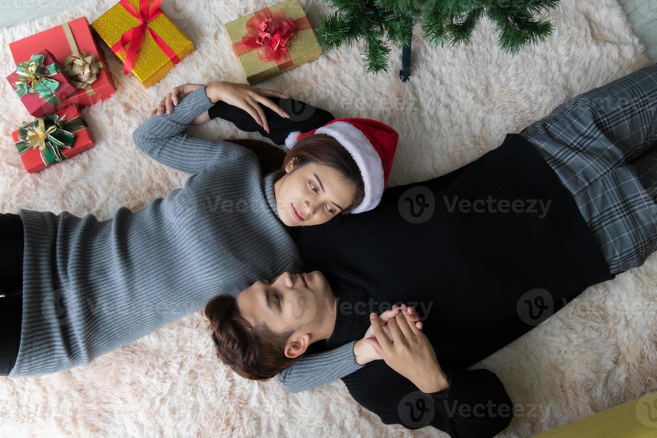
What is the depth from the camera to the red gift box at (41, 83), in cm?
128.2
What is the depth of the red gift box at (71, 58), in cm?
131.1
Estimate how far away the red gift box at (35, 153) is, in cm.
131.0
